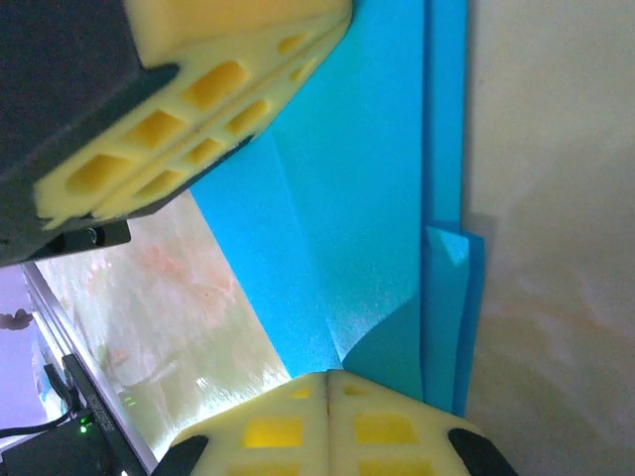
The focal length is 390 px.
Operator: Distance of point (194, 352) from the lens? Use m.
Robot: 0.156 m
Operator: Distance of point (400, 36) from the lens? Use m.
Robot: 0.062 m
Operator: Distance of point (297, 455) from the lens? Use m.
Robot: 0.058 m
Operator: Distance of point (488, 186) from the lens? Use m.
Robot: 0.059 m
